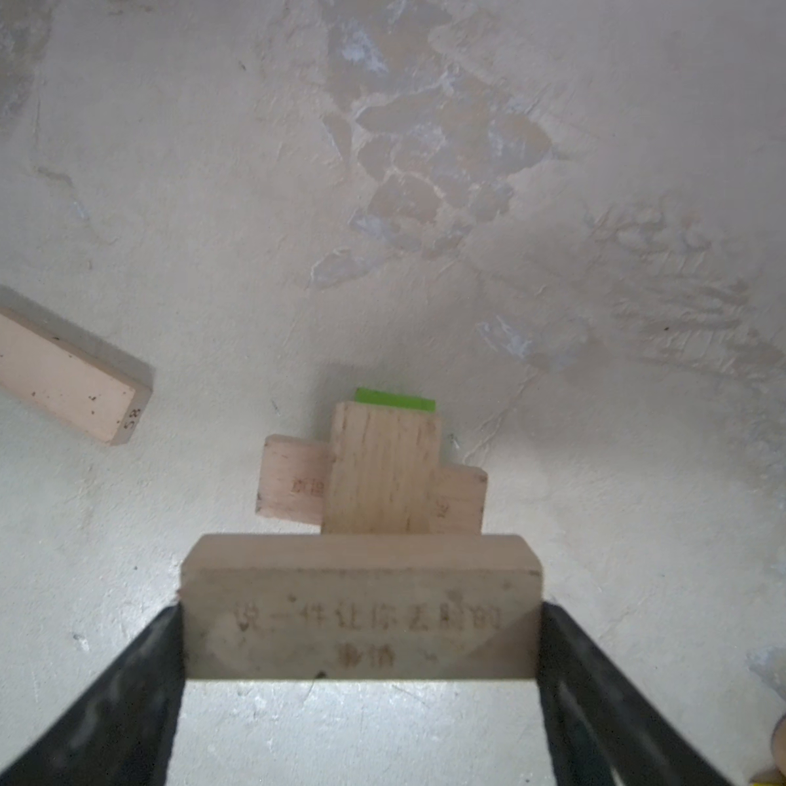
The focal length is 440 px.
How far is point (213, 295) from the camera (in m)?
0.193
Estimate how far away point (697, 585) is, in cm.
18.6
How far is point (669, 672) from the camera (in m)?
0.186
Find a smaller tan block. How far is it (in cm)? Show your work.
Location: (20, 355)
Edges: (35, 404), (68, 344)
Span in pixels = sqrt((68 - 35)^2 + (404 - 344)^2) = 68 px
Physical span ≈ 2.6 cm
Distance = focal length * physical span / span in pixels = 440 * 2.6 / 68 = 16.8 cm
